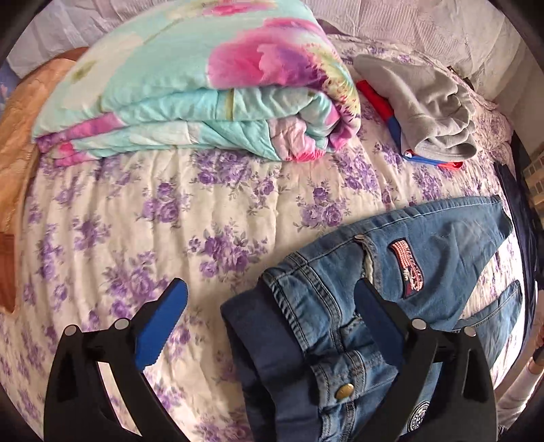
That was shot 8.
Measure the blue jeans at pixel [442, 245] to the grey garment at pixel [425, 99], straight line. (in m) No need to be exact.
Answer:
Approximately 0.26 m.
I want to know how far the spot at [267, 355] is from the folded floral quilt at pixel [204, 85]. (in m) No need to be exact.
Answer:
Approximately 0.22 m.
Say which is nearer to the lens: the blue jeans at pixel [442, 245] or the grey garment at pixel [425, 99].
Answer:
The blue jeans.
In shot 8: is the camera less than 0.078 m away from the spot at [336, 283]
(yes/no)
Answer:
No.
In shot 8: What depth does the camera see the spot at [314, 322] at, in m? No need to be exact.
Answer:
Approximately 0.13 m.
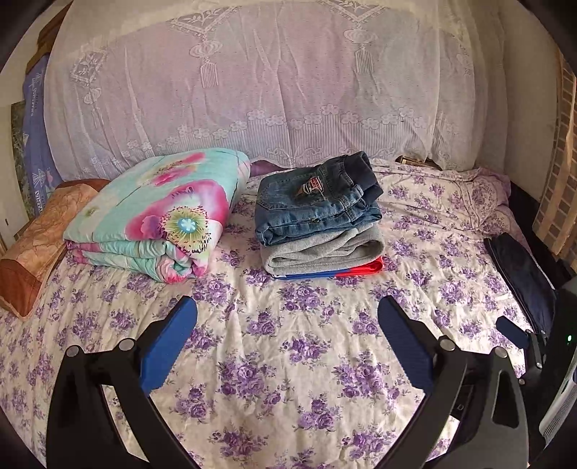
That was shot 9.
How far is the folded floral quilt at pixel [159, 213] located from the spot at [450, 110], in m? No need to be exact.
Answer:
Approximately 0.83 m.
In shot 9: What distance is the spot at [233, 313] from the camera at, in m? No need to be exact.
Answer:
Approximately 0.33 m.
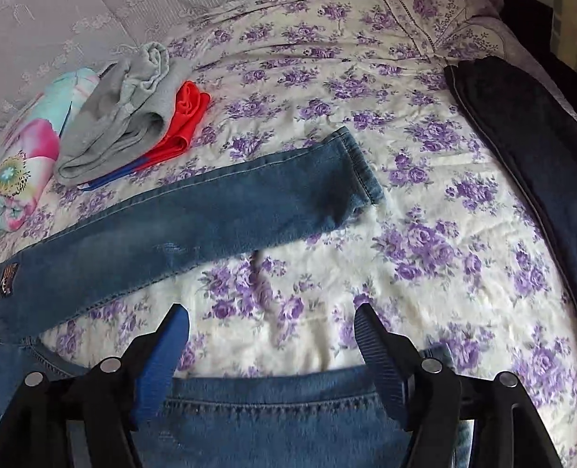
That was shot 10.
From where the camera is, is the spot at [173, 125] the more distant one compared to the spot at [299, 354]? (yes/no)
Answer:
Yes.
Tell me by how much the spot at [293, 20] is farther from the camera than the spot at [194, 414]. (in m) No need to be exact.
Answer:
Approximately 0.25 m.
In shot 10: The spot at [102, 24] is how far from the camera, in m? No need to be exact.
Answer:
Approximately 0.44 m.
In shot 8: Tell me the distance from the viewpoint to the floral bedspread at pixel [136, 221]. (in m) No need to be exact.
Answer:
Approximately 0.17 m.
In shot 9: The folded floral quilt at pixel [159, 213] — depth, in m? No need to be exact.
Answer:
Approximately 0.35 m.
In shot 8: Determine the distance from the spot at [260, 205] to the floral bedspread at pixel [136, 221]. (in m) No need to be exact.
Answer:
Approximately 0.12 m.
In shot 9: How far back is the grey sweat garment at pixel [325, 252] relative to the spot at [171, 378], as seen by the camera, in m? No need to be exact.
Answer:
Approximately 0.16 m.
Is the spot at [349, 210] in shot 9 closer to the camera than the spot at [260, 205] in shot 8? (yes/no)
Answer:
No.
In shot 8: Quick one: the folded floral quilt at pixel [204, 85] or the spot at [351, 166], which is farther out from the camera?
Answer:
The spot at [351, 166].
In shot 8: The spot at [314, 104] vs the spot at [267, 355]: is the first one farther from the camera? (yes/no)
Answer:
Yes.
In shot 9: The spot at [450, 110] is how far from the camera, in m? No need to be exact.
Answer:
Approximately 0.47 m.
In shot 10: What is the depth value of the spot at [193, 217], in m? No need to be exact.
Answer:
Approximately 0.28 m.
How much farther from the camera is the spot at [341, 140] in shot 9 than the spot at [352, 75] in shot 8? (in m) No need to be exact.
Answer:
0.26 m.
